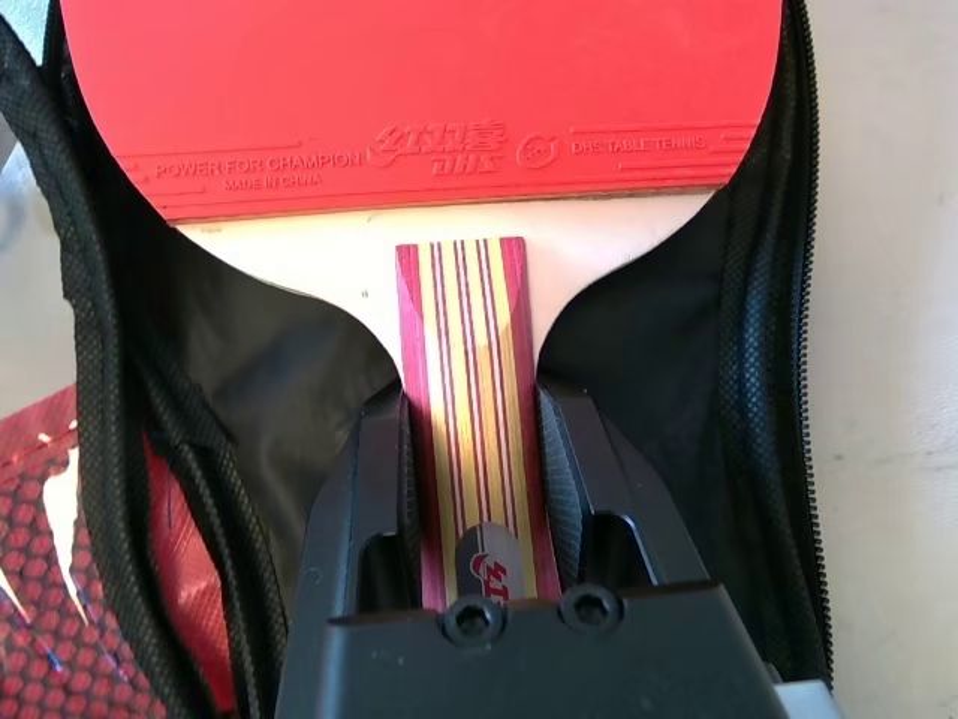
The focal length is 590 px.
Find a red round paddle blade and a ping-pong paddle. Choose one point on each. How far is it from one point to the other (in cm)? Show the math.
Red round paddle blade: at (237, 108), depth ≈ 10.6 cm
Ping-pong paddle: at (321, 141), depth ≈ 10.8 cm
Offset across the image ≈ 1.6 cm
Depth offset = 10.8 - 10.6 = 0.2 cm
Straight-line distance = √(offset across the image² + depth offset²) = √(1.6² + 0.2²) = 1.6 cm
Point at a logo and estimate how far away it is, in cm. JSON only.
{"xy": [490, 572], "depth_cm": 11.1}
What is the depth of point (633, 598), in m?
0.065
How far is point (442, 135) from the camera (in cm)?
10.9
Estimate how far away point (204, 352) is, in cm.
13.6
